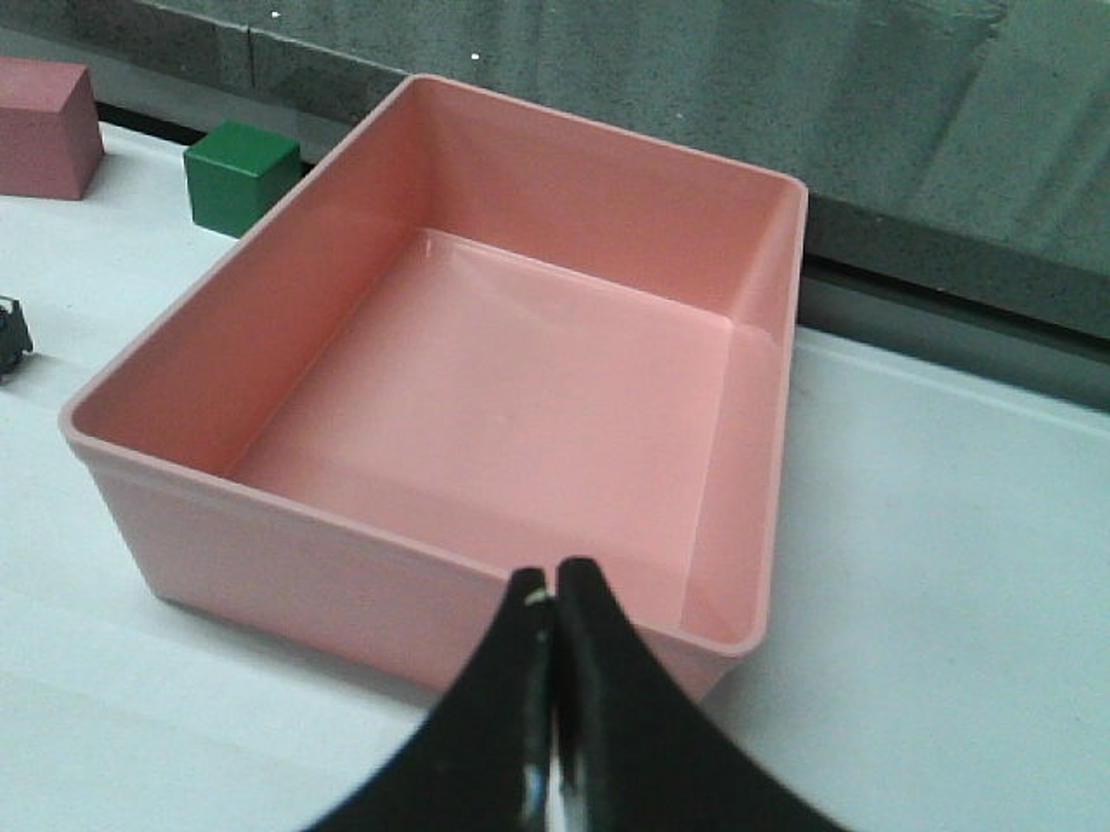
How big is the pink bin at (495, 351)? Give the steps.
Physical size ≈ 23.7 cm
Opposite edges: (172, 307), (778, 479)
Size in the image = √((778 - 172)² + (479 - 307)²) = 630 px
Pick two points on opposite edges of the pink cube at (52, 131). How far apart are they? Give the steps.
Physical size ≈ 7.9 cm
Opposite edges: (52, 63), (52, 196)
Size in the image = 196 - 63 = 133 px
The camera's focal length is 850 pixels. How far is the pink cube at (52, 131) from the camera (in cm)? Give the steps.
Distance from the camera = focal length × physical size / size in the image = 850 × 7.9 / 133 = 50.5 cm
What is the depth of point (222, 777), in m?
0.30
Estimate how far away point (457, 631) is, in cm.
29.7
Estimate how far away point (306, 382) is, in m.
0.44
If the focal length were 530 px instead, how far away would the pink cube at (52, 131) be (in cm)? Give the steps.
Distance from the camera = focal length × physical size / size in the image = 530 × 7.9 / 133 = 31.5 cm
